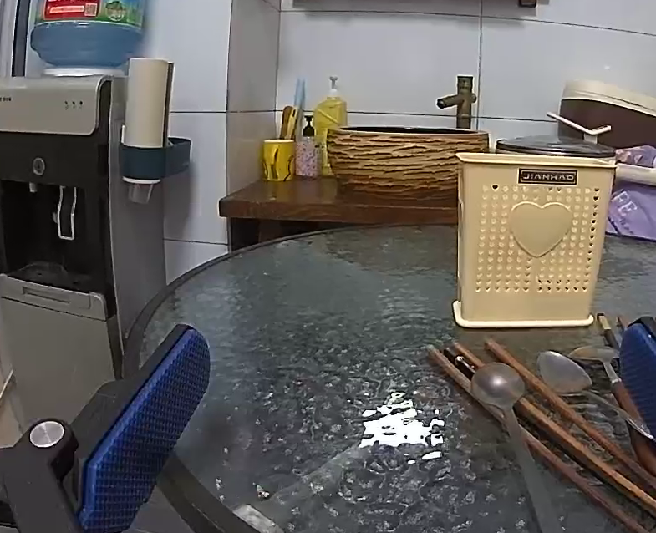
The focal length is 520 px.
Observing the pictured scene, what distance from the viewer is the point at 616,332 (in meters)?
0.422

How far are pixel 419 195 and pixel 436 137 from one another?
128 mm

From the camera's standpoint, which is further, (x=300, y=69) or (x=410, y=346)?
(x=300, y=69)

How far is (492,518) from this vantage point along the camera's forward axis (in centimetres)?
23.0

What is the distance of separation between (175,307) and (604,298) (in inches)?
17.93

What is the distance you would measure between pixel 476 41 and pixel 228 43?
719mm

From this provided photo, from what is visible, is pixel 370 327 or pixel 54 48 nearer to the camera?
pixel 370 327

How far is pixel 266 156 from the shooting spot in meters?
1.322

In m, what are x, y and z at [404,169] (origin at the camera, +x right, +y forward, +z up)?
(0.157, 1.032, 0.199)

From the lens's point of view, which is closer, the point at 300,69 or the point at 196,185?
the point at 196,185

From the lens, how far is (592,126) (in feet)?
3.643

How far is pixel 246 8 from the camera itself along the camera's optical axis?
1104mm

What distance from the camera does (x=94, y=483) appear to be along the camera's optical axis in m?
0.076

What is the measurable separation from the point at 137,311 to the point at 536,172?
92.3 centimetres

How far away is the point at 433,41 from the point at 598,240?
1106 millimetres

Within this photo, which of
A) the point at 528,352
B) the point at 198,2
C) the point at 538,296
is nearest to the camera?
the point at 528,352

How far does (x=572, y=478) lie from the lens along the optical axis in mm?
243

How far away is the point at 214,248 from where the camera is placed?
46.42 inches

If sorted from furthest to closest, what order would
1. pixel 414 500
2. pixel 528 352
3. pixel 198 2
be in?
1. pixel 198 2
2. pixel 528 352
3. pixel 414 500

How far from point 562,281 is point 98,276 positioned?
2.761 feet

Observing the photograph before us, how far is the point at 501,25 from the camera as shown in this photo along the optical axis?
128.4 cm

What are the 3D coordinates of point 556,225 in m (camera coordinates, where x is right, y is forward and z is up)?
(0.198, 0.414, 0.032)

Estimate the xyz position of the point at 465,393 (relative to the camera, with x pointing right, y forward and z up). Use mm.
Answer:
(95, 352, -93)
